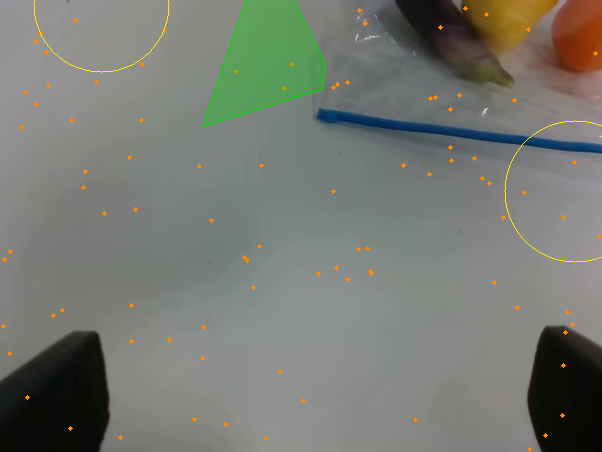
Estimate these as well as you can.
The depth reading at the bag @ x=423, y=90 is 16 inches.
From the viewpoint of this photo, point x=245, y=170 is 15 inches away.
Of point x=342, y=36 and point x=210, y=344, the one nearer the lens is point x=210, y=344.
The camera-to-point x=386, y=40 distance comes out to 17 inches.
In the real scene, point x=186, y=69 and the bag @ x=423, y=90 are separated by 7 inches, point to point.
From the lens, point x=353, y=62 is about 17 inches away.
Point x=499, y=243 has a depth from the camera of 15 inches.
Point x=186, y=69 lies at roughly 16 inches from the camera.
